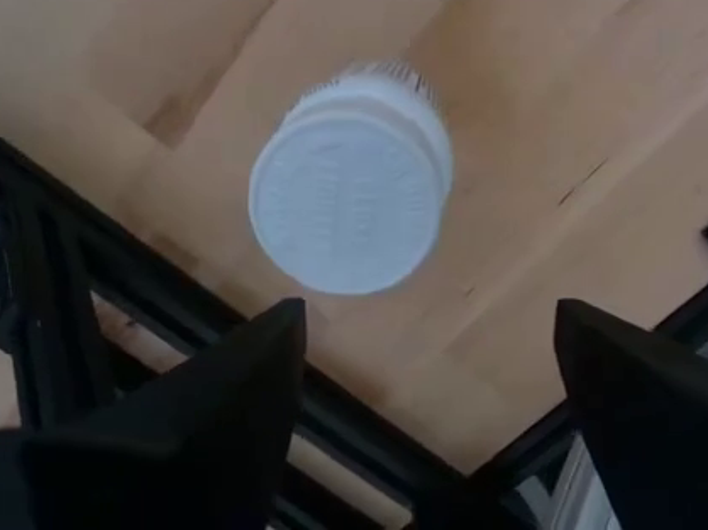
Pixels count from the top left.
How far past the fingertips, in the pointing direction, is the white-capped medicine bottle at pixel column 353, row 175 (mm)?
27 millimetres.

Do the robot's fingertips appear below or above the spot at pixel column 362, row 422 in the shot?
Above.

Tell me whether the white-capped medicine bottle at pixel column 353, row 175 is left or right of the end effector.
Left.

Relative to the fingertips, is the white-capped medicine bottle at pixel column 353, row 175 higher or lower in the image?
Higher.

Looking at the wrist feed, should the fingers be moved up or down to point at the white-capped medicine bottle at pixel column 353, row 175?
Up.

